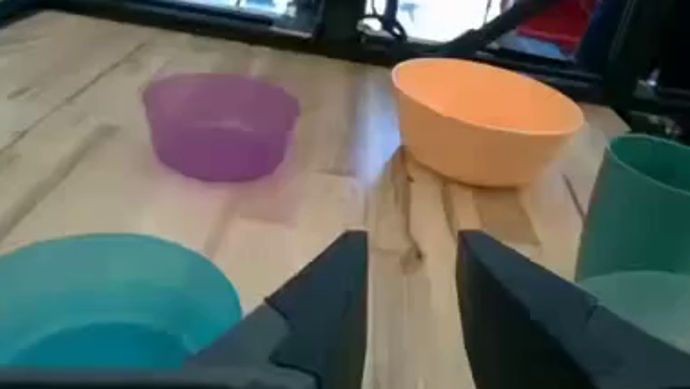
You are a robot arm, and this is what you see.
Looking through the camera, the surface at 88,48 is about 0.66 m away.
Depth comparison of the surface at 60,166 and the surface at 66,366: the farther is the surface at 60,166.
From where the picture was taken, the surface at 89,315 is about 0.29 m away.
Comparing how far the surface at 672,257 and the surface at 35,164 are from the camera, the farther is the surface at 35,164.
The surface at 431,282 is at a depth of 0.38 m.
